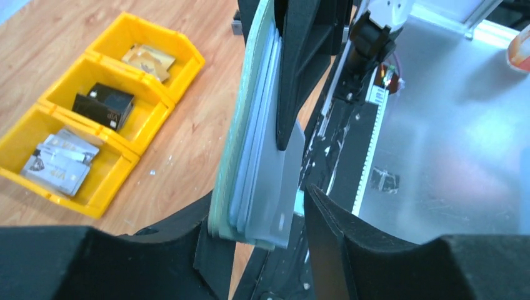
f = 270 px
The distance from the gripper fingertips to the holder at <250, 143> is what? 5.1 cm.
